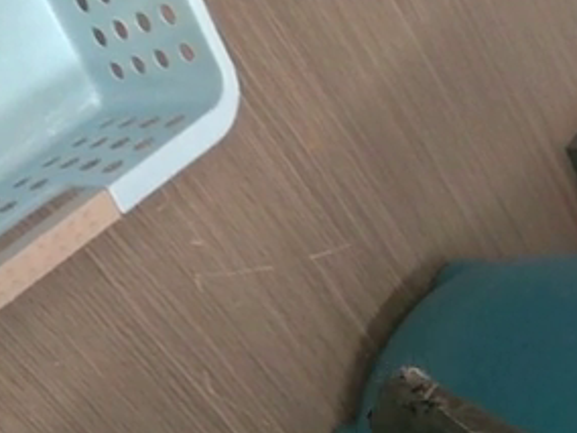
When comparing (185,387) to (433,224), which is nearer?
(185,387)

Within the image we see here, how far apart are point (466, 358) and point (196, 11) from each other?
0.206 m

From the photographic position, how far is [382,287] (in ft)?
1.584

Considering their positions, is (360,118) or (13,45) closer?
(13,45)

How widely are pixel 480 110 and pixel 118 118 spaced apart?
250 millimetres

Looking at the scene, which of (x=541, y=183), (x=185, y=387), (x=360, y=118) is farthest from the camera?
(x=541, y=183)

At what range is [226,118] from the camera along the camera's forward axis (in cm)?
31.1

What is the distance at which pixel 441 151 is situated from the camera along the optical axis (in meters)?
0.508

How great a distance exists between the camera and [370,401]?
1.470ft

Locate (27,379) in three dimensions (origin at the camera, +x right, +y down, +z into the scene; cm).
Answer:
(-10.9, 6.8, 35.2)

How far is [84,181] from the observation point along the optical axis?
296 mm

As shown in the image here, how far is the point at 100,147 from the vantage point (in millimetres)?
323

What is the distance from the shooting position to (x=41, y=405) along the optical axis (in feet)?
1.168

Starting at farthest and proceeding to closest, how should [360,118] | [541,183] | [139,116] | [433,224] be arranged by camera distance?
[541,183]
[433,224]
[360,118]
[139,116]

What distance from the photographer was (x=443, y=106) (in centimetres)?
50.6

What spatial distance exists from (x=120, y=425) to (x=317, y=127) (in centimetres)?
17.6

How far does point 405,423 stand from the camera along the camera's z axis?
13.4 cm

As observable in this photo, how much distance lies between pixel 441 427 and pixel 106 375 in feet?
0.912

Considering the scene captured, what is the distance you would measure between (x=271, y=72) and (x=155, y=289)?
11.9 centimetres

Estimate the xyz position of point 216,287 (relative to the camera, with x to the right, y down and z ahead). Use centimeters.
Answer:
(-3.5, 3.3, 41.3)

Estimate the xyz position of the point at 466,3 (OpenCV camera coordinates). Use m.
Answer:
(0.094, -0.116, 0.515)

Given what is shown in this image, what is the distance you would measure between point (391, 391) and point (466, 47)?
1.310ft
